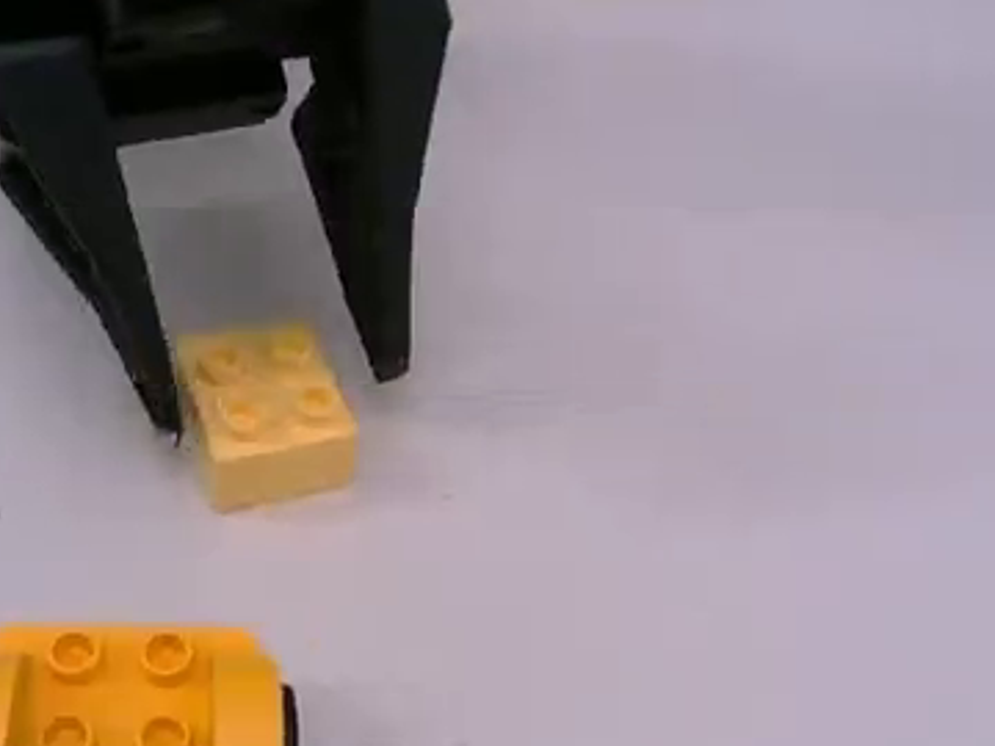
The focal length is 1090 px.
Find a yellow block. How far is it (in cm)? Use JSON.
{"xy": [277, 424], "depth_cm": 23.4}
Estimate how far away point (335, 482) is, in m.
0.245
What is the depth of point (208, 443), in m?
0.229
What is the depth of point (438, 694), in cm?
21.9
